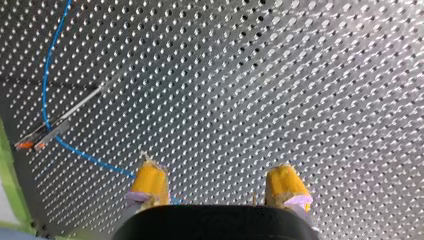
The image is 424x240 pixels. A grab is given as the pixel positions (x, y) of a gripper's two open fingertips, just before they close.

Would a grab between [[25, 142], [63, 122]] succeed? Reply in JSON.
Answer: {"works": true}

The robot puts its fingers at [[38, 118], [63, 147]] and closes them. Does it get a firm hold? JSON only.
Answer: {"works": true}

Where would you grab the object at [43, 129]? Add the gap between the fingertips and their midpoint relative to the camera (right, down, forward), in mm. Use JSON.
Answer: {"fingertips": [[23, 122], [64, 137]], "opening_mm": 53, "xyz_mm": [-202, 2, 361]}

